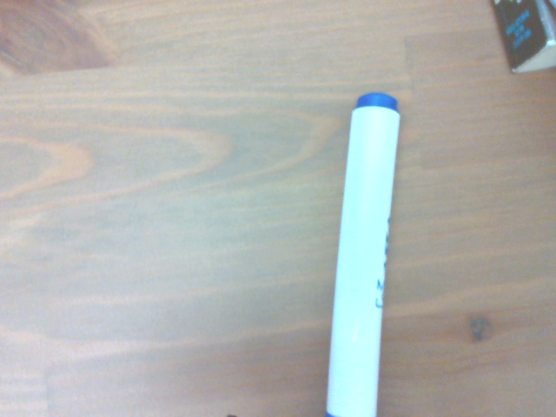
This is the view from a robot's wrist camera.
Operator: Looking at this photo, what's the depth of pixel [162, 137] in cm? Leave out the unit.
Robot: 18.7
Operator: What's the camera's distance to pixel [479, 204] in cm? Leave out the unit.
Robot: 19.0
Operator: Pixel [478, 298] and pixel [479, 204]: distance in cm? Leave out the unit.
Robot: 3.3
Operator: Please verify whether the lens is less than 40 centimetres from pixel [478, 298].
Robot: Yes
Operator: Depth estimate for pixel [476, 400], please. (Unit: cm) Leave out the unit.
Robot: 17.6
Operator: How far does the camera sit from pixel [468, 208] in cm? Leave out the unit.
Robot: 18.9
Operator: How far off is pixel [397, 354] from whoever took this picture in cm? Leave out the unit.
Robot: 17.9
